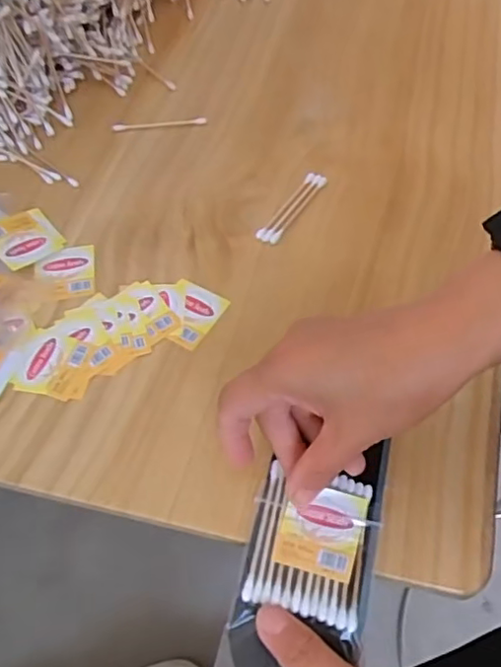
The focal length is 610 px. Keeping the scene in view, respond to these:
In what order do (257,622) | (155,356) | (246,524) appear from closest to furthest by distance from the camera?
(257,622) → (246,524) → (155,356)

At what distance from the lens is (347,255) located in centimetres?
40.4

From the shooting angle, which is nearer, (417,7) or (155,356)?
(155,356)

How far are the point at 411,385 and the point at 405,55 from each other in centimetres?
39.0

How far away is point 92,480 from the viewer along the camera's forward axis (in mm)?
330

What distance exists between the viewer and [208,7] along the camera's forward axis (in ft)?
1.94

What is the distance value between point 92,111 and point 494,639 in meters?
0.48

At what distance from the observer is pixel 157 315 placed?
0.39 m

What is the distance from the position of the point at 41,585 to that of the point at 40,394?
600 millimetres

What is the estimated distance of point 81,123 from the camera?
50.5 cm

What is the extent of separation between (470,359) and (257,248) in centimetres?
20.1

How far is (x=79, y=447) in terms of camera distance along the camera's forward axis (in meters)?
0.34

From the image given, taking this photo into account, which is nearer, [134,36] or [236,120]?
[236,120]

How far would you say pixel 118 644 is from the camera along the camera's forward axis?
774mm

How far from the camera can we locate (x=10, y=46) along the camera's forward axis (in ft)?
1.60

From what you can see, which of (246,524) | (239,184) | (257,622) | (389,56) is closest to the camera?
(257,622)

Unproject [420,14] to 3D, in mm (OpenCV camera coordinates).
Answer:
(157, -292, 566)

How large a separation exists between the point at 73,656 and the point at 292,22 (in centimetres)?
78.0

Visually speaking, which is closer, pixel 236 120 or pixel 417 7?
pixel 236 120

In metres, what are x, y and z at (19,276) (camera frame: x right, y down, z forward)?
(-0.150, -0.036, 0.407)

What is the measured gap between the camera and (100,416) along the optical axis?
1.158 ft

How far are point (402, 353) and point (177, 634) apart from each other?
64.9 centimetres

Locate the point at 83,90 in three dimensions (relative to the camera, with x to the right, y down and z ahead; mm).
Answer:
(-139, -203, 528)
